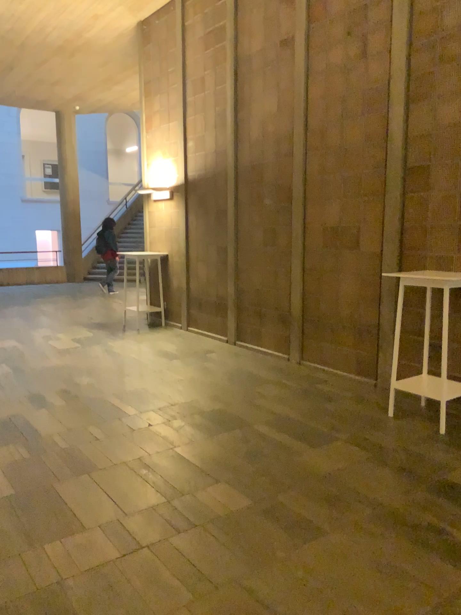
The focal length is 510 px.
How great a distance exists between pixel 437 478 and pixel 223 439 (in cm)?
145

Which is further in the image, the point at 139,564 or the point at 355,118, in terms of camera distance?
the point at 355,118

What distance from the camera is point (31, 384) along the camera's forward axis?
4.92 m

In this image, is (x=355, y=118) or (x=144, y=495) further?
(x=355, y=118)

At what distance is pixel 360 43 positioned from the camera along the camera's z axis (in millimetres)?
4777

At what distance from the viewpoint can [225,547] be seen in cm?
245

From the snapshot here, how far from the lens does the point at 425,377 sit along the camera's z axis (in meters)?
4.18

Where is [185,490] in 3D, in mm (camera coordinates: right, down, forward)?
(-262, 1112, 2992)

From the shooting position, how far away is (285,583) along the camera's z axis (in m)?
2.20

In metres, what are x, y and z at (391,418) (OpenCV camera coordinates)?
(1.30, 0.94, 4.09)

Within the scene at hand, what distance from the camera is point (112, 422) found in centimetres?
402

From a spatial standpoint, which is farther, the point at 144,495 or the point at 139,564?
the point at 144,495

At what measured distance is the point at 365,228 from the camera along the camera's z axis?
489 cm

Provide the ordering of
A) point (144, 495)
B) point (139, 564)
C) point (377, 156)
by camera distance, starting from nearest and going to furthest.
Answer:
point (139, 564) → point (144, 495) → point (377, 156)

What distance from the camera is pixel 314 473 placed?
126 inches

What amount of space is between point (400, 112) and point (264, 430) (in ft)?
9.75

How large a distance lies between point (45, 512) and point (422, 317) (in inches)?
128

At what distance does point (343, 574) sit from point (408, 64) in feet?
13.1

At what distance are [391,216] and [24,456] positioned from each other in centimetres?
358

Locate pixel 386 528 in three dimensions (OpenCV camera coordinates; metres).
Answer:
(0.80, 1.16, 2.60)

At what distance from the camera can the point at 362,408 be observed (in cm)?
434

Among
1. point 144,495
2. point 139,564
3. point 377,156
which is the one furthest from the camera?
point 377,156

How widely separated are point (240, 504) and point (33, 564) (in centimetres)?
109
